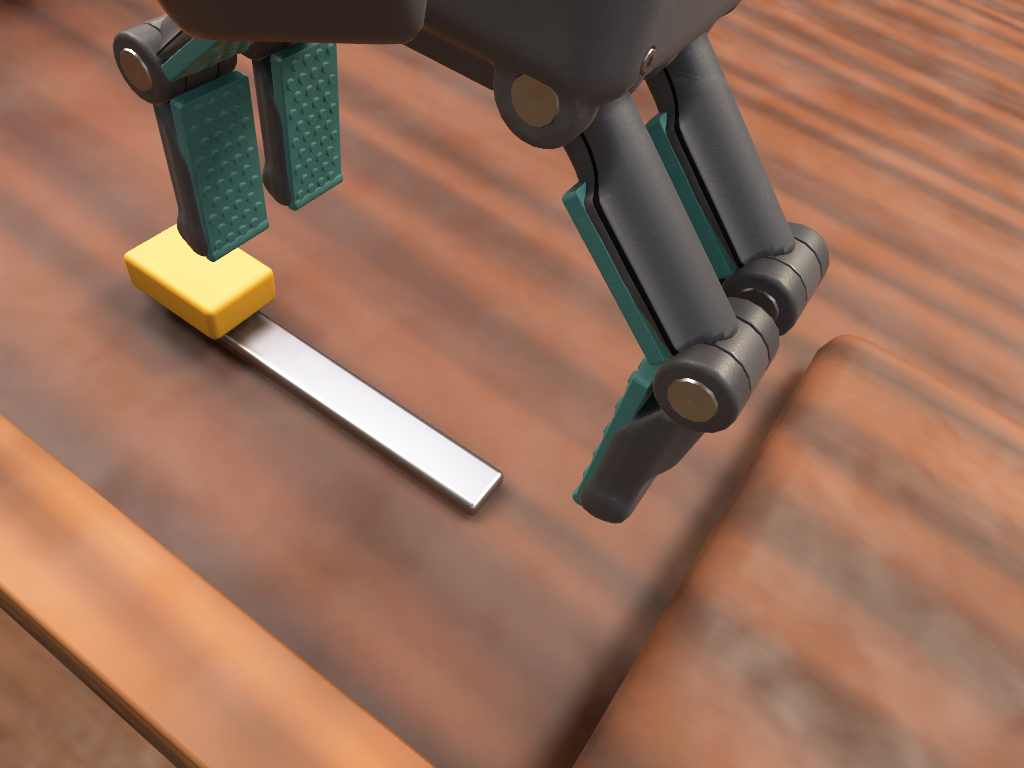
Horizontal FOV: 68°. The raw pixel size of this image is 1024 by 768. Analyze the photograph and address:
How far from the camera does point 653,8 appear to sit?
0.099 meters

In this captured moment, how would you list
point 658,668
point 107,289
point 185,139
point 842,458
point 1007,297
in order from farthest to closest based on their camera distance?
point 1007,297
point 107,289
point 842,458
point 658,668
point 185,139

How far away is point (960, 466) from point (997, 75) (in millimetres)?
478

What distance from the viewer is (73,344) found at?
310 millimetres

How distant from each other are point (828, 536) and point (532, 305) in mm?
169

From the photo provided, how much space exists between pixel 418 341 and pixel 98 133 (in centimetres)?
21.2

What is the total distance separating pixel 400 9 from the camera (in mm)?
66

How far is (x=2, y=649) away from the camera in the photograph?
129.0 cm

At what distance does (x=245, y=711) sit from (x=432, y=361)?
0.159 meters

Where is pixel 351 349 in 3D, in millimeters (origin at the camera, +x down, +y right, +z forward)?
(-15, -70, 332)

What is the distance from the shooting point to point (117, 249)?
0.347 m

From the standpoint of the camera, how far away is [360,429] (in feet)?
0.977

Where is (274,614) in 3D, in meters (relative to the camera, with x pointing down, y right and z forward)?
(0.077, -0.080, 0.255)

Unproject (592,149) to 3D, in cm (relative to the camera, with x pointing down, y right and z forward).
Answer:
(-3.7, 1.3, 12.0)

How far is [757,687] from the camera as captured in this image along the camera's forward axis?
0.227 metres

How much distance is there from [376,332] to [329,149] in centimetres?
13.1

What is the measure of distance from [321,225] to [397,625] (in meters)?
0.208

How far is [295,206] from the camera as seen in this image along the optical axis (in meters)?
0.218

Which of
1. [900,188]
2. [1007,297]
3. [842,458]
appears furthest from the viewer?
[900,188]

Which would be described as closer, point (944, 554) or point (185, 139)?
point (185, 139)

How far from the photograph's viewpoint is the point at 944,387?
13.11 inches

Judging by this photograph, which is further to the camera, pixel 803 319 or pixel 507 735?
pixel 803 319

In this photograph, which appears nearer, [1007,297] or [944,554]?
[944,554]
